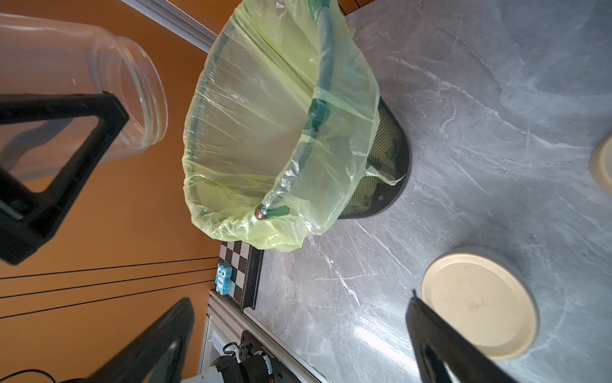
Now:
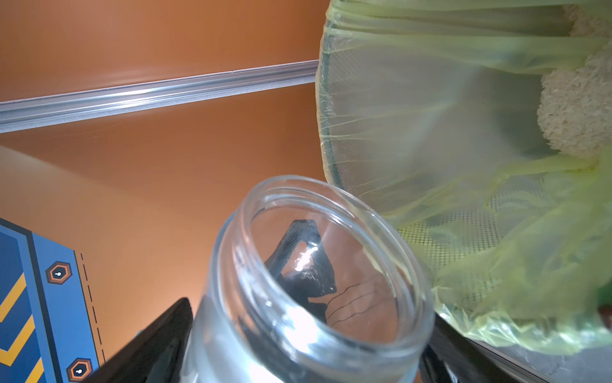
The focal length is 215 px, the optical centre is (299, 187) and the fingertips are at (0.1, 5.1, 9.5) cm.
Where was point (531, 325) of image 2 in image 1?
[236, 221]
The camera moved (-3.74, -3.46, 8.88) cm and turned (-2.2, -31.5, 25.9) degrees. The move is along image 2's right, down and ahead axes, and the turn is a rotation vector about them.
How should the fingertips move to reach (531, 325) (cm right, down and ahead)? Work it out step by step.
Same point in image 1: (236, 221)
Lens distortion: small
Corrected for the turn = (236, 221) rotated by (2.2, 31.5, -25.9) degrees = (373, 210)
Disparity in x = 373 - 531 = -158 px
Pixels from centre = 373 - 299 = 74 px
Depth = (focal length * move right - pixels from centre * move ahead) / disparity = (215 * (-3.74) - 74 * 8.88) / (-158) = (-804.1 - 657.12) / (-158) = -1461.22 / (-158) = 9.2 cm
Right of the camera ≈ 10.0 cm
Down from the camera ≈ 5.5 cm
Offset = (right, down, depth) - fingertips = (10.0, 5.5, 9.2) - (0.1, 5.1, 9.5) = (9.9, 0.4, -0.3) cm
Between the fingers? no
